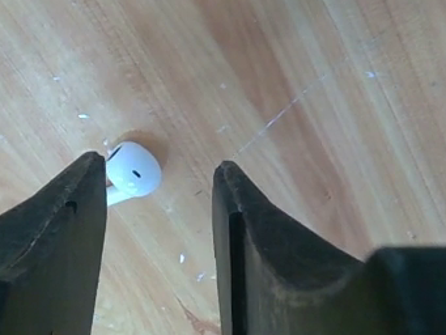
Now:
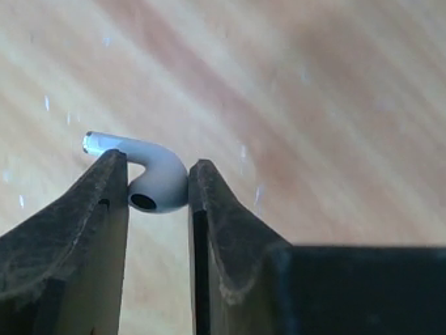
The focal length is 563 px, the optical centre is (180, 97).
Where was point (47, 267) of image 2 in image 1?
on the gripper
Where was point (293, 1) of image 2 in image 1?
out of view
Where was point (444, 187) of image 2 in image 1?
out of view
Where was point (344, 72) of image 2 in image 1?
out of view
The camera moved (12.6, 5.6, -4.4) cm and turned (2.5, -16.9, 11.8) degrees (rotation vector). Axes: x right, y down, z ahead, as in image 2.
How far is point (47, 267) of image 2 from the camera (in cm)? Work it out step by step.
In image 1: it moves with the camera, so can't triangulate
Depth by eye: about 7.8 cm
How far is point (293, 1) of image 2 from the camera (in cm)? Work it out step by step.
In image 1: out of view, so can't triangulate
Depth by eye: about 19.4 cm
